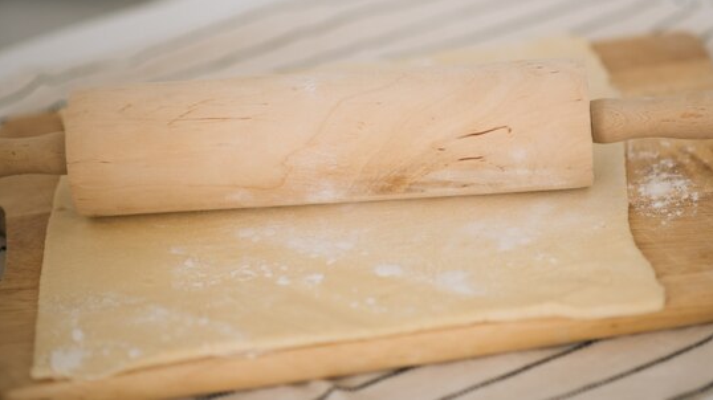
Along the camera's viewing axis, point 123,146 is 74.6 cm out.
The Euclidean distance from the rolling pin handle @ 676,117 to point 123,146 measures 26.6 cm.
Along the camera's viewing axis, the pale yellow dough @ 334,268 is 71.0 cm out.
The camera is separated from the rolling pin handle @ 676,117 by 74.7 cm.
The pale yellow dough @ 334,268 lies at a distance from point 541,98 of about 12.9 cm.
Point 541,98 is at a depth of 74.4 cm.
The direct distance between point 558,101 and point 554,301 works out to 11.2 cm.
